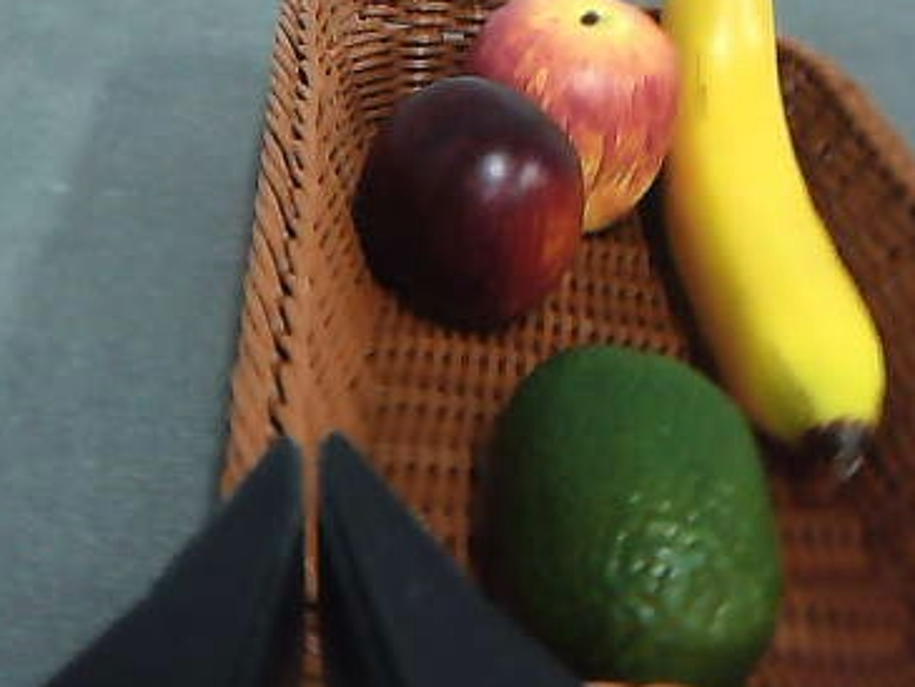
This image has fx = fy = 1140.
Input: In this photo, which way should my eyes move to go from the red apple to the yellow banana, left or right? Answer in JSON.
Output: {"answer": "right"}
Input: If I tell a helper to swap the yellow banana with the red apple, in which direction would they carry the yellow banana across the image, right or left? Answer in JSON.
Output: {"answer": "left"}
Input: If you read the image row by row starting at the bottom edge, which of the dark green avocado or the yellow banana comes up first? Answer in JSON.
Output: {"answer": "the dark green avocado"}
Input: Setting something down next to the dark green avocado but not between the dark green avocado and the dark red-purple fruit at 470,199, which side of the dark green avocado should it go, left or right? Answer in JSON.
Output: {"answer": "right"}
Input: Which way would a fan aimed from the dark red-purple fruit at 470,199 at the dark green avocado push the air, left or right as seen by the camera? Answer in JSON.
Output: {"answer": "right"}
